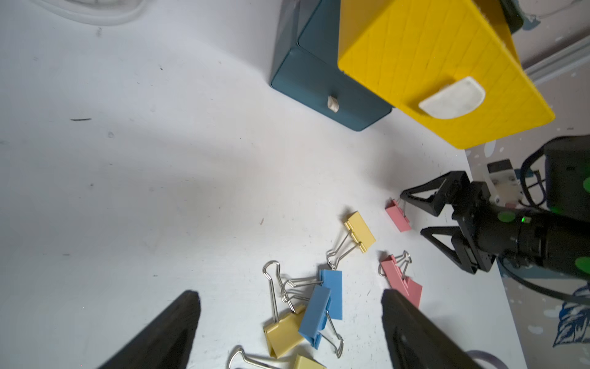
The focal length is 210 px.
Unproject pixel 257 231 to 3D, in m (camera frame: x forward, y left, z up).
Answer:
(0.242, 0.039, -0.056)

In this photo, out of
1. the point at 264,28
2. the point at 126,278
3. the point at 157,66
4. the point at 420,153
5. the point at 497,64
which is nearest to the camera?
the point at 497,64

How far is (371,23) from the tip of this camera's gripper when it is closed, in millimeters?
148

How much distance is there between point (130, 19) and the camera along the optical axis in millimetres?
235

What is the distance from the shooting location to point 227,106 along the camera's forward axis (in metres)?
0.268

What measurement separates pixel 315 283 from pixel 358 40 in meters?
0.235

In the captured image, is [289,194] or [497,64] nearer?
[497,64]

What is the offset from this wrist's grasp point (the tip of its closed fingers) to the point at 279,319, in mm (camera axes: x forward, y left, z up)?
(130, 13, -91)

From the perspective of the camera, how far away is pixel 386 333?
0.305 feet

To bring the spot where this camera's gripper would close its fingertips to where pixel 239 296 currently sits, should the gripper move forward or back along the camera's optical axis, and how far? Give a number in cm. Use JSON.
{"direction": "forward", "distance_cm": 11.8}

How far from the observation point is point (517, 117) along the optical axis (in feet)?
0.573

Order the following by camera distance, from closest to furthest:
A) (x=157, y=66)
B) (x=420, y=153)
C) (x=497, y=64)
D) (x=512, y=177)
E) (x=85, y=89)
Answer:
(x=497, y=64) → (x=85, y=89) → (x=157, y=66) → (x=512, y=177) → (x=420, y=153)

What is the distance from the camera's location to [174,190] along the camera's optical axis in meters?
0.210

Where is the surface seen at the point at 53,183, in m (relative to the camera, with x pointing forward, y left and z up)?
(0.168, 0.193, -0.003)

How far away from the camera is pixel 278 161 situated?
28.5 centimetres

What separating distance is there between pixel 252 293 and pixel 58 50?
28.9cm

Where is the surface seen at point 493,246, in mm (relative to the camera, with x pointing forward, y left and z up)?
(246, -241, -74)

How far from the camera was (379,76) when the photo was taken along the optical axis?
0.154m

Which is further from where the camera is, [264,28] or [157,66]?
[264,28]

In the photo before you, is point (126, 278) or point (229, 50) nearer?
point (126, 278)

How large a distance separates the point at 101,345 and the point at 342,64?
0.265 meters

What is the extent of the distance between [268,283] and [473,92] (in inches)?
9.58

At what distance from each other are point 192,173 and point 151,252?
80mm

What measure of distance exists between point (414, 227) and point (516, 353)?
1.282ft

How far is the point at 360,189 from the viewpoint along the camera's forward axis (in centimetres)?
35.5

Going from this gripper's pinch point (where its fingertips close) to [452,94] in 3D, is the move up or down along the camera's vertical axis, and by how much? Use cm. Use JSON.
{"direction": "up", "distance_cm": 10.9}

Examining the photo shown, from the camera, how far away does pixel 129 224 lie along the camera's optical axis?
185 mm
